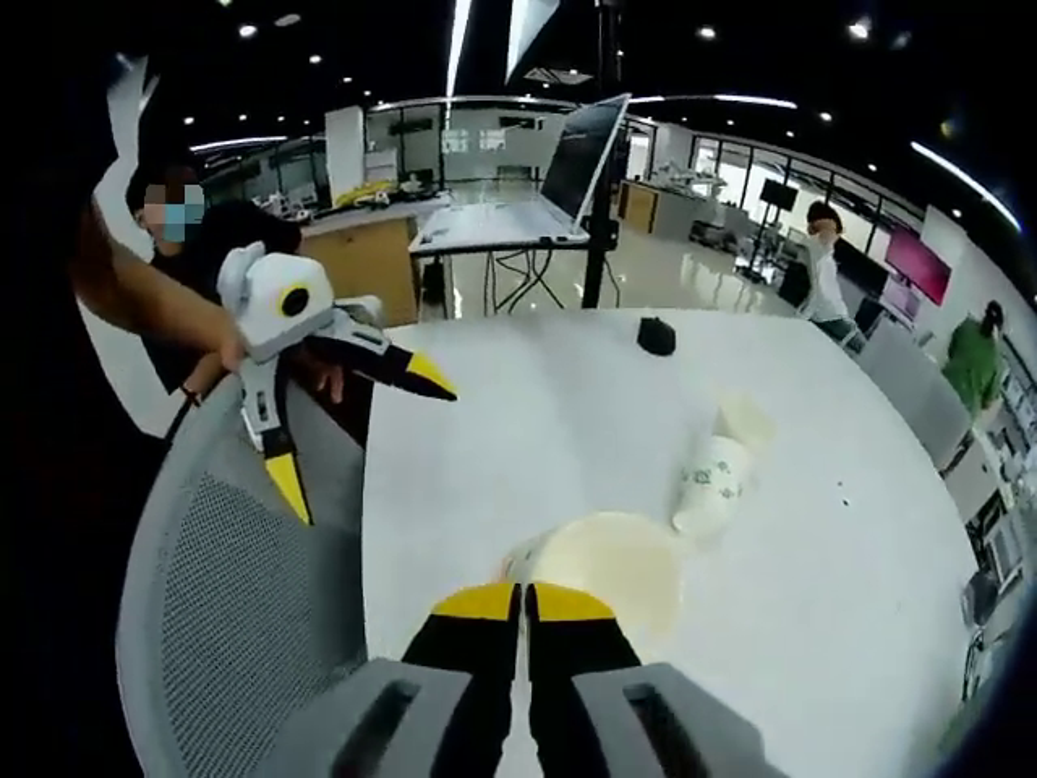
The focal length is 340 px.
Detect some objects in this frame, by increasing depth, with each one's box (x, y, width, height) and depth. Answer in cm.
1. white paper cup: [671, 436, 84, 112]; 27.1 cm
2. computer monitor: [541, 94, 89, 128]; 41.5 cm
3. white laptop: [410, 94, 220, 162]; 48.5 cm
4. small black object: [637, 318, 39, 39]; 51.3 cm
5. wooden cabinet: [300, 217, 120, 109]; 156.5 cm
6. wooden cabinet: [621, 182, 37, 51]; 399.2 cm

